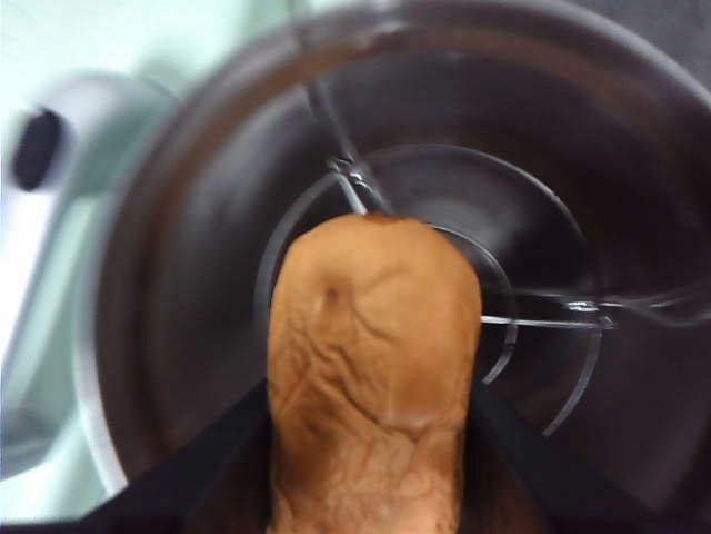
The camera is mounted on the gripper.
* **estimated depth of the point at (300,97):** 14.4 centimeters
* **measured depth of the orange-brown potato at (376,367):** 8.8 centimeters
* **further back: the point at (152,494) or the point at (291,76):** the point at (291,76)
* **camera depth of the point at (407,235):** 9.5 centimeters
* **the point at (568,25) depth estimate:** 12.9 centimeters
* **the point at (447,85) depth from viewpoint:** 14.5 centimeters
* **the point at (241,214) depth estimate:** 15.4 centimeters
